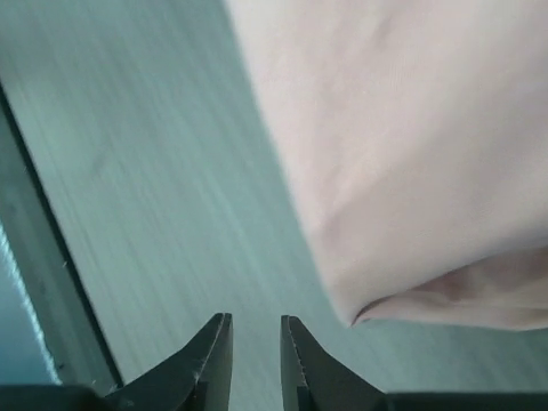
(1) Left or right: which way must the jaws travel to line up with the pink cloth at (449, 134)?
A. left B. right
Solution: B. right
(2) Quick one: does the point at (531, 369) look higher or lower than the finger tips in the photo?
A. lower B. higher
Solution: A. lower
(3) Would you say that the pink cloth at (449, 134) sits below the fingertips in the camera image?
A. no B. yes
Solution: A. no
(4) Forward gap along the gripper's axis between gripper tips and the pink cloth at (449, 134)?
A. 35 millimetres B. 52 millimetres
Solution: A. 35 millimetres
